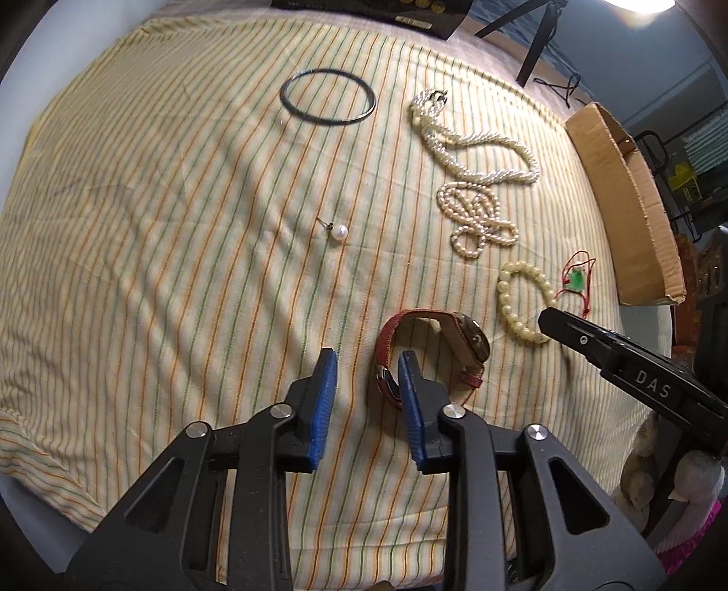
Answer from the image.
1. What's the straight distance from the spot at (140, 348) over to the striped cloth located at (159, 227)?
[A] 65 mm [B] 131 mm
A
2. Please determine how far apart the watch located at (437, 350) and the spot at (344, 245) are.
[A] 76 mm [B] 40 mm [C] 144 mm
A
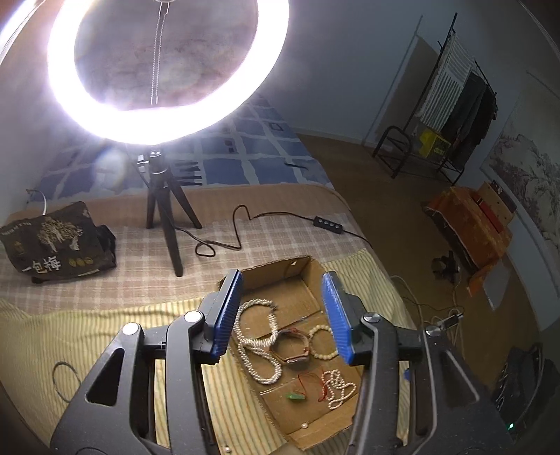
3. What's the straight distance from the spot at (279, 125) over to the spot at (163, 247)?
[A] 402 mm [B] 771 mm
B
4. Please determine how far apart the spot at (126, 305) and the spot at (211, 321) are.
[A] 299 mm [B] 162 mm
A
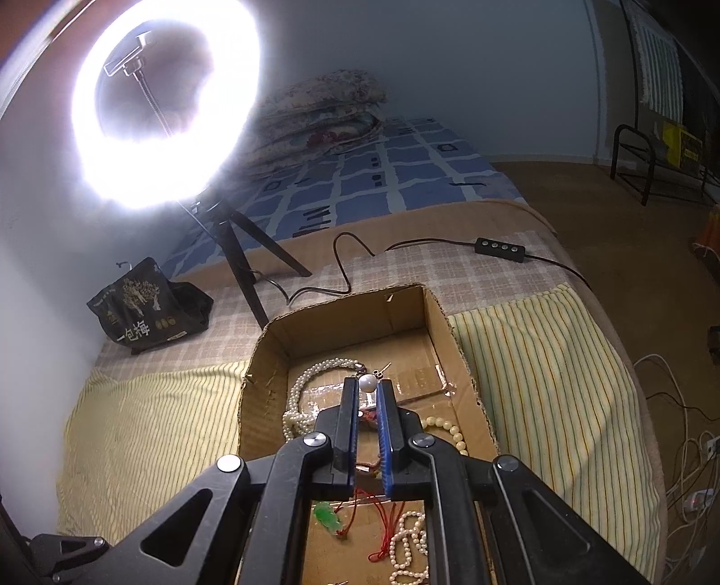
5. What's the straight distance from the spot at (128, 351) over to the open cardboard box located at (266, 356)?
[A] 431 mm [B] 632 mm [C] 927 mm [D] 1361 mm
A
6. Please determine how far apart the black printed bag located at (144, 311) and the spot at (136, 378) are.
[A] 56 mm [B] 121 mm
B
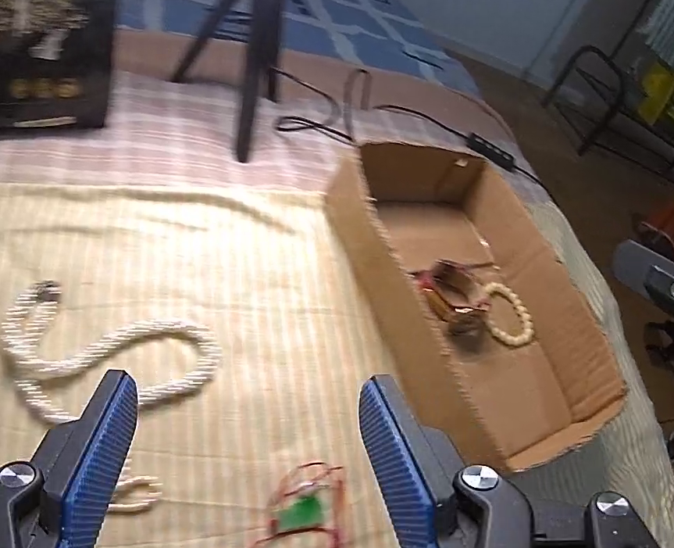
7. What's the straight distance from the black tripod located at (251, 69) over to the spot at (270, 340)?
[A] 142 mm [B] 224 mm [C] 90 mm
B
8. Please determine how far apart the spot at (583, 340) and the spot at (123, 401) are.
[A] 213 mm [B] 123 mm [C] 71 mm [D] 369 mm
D
